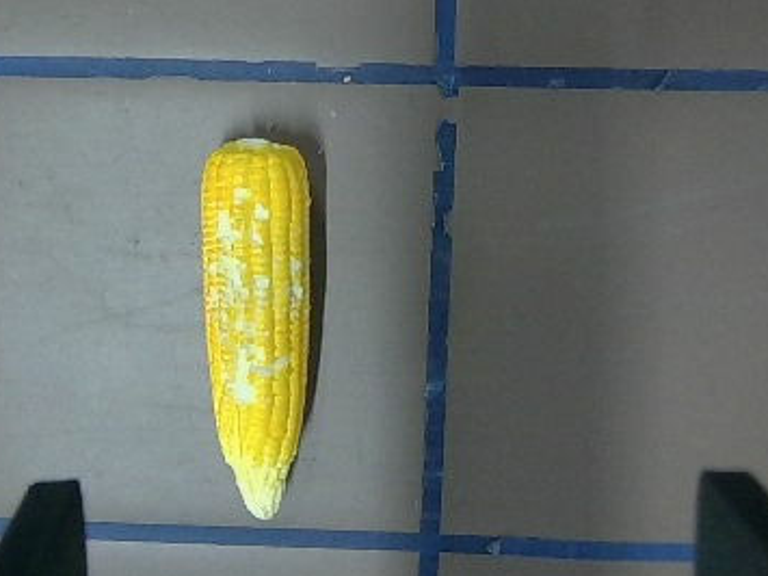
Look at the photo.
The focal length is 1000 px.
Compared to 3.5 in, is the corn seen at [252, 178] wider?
no
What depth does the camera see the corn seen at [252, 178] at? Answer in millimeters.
501 mm
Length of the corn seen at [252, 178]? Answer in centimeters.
20.4 cm
